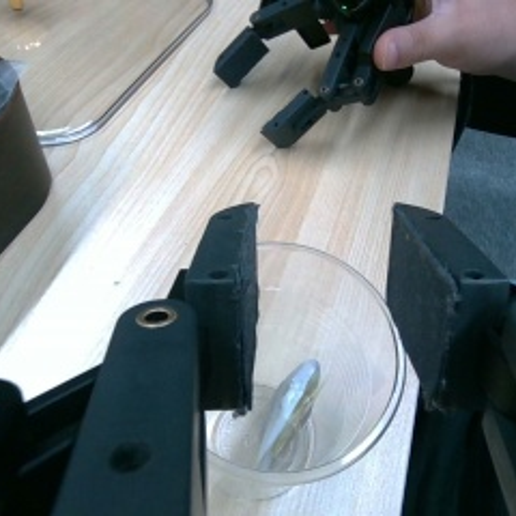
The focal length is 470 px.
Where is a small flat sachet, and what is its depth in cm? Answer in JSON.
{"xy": [289, 411], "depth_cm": 20.2}
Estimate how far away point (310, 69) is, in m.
0.378
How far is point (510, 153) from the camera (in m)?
1.379
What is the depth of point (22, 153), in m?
0.231
